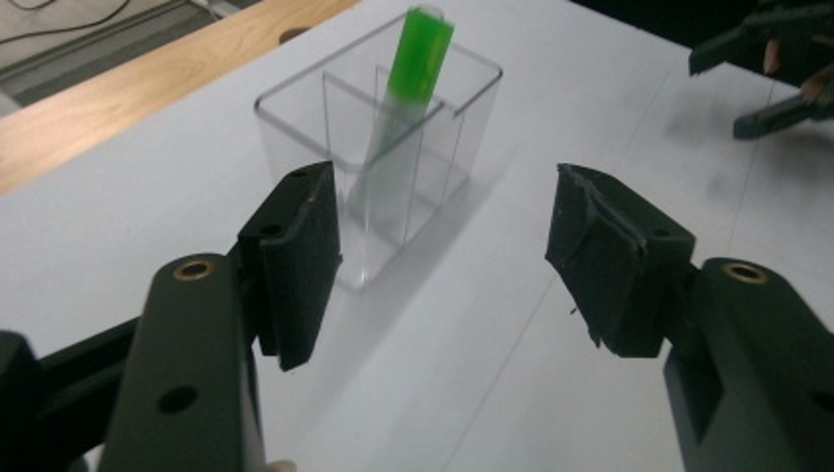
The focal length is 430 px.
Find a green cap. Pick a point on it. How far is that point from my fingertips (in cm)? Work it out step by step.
Where the fingertips would meet: at (436, 217), depth ≈ 10.8 cm
Green cap: at (427, 32), depth ≈ 20.0 cm
Forward = object depth - fingertip depth = 20.0 - 10.8 = 9.2 cm
Right of the fingertips ≈ 0.0 cm
Down from the fingertips ≈ -9.1 cm
Distance = sqrt(forward^2 + right^2 + down^2) = sqrt(9.2^2 + 0.0^2 + (-9.1)^2) = 12.9 cm
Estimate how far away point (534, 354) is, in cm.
23.4
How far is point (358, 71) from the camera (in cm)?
22.4
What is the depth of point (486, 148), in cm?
32.9
